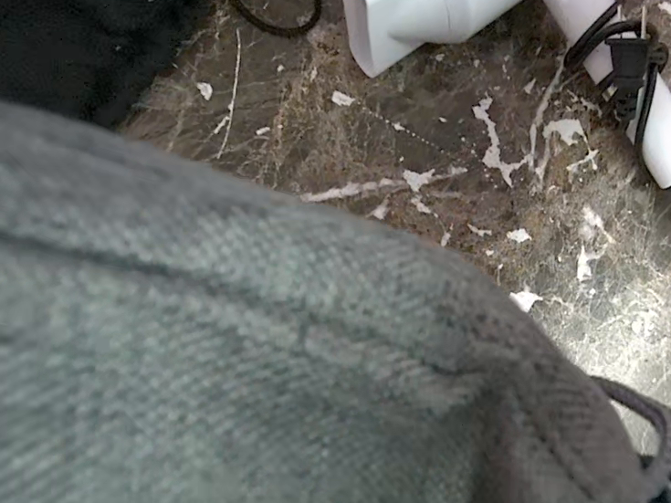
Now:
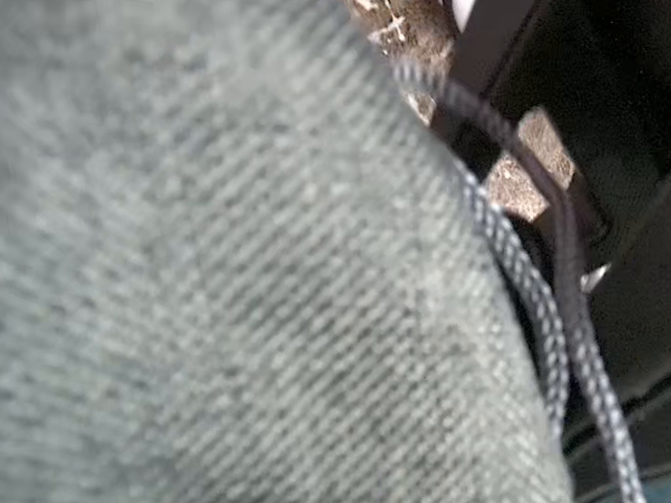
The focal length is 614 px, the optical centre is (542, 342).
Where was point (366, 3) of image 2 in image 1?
[568, 139]
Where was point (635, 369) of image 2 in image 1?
moved
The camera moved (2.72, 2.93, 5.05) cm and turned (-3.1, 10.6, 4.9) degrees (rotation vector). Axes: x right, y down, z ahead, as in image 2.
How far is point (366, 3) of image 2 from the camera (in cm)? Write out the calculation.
In image 1: (568, 139)
Lens distortion: small, but non-square pixels can throw off triangulation
Depth ≈ 32.1 cm
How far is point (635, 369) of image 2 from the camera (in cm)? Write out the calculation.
In image 1: it moved, so can't triangulate
Depth ≈ 7.5 cm
